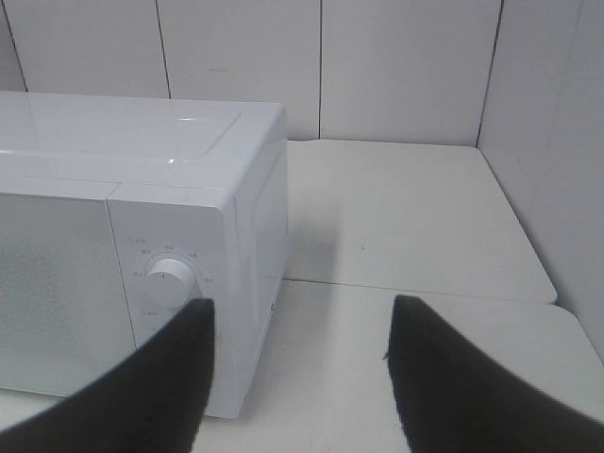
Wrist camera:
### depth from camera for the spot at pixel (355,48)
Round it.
103 centimetres

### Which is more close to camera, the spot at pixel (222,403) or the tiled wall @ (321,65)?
the spot at pixel (222,403)

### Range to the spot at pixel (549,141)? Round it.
73 centimetres

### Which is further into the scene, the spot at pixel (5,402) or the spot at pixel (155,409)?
the spot at pixel (5,402)

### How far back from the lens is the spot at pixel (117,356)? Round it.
45 centimetres

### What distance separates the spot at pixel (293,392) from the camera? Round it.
51 centimetres

